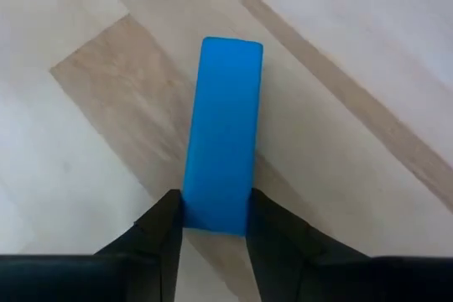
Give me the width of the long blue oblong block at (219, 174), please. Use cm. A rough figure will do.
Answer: Looks like 2 cm.
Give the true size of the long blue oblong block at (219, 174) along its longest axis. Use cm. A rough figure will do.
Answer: It's 7 cm long.
